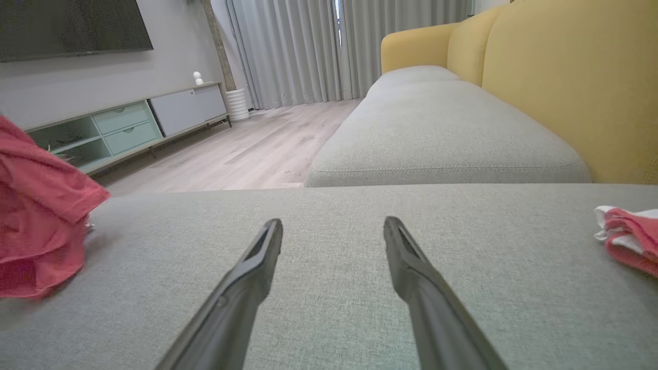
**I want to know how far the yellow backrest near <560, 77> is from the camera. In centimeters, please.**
I'd say 56.9 cm.

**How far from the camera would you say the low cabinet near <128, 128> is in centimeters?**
It's about 183.8 cm away.

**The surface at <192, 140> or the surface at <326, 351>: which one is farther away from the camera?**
The surface at <192, 140>.

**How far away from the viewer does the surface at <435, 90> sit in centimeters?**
Close to 100.3 cm.

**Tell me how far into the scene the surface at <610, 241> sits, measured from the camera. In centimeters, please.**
Looks like 18.2 cm.

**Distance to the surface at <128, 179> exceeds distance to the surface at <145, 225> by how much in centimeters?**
146.5 cm behind.

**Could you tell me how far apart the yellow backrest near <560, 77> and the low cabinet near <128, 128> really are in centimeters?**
Best guess: 241.0 cm.

